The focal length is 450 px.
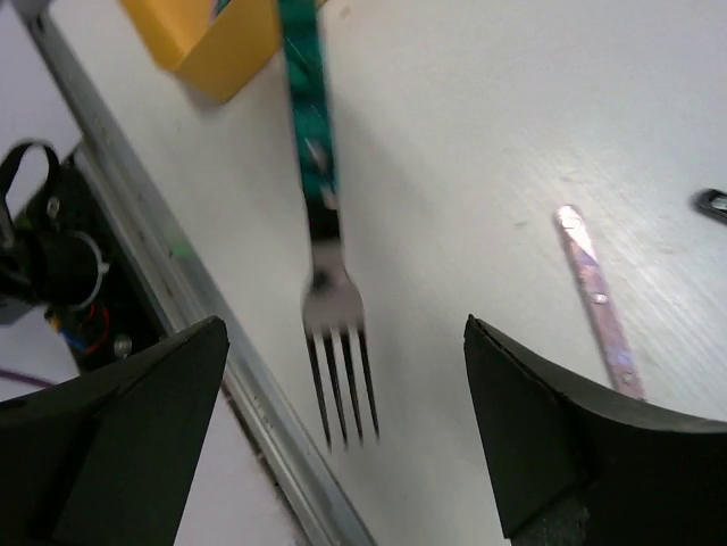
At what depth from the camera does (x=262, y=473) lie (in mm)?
328

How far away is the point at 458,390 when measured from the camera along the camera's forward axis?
0.286m

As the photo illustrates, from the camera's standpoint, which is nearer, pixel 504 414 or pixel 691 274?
pixel 504 414

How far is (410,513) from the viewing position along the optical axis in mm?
293

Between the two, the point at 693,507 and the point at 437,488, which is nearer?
the point at 693,507

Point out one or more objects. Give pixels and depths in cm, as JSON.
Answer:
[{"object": "teal patterned handle", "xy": [307, 148], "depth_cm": 13.8}, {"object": "pink-handled utensil", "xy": [598, 300], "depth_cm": 25.8}]

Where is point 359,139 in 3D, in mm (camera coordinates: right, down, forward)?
(-3, -100, 315)

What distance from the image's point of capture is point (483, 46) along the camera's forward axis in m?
0.288

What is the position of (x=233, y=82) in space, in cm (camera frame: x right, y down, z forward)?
(-10.0, -15.2, 34.0)

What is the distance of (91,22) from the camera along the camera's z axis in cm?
41.4

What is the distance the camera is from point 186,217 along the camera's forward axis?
36.6cm

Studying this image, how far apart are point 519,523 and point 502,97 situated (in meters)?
0.257

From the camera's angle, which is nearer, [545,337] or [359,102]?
[545,337]

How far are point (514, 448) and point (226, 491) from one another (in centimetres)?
29.8

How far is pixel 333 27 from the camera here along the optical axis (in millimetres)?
326

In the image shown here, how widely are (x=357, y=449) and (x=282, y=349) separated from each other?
0.293ft

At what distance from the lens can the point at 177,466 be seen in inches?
4.35

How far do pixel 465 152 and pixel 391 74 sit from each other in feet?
0.260
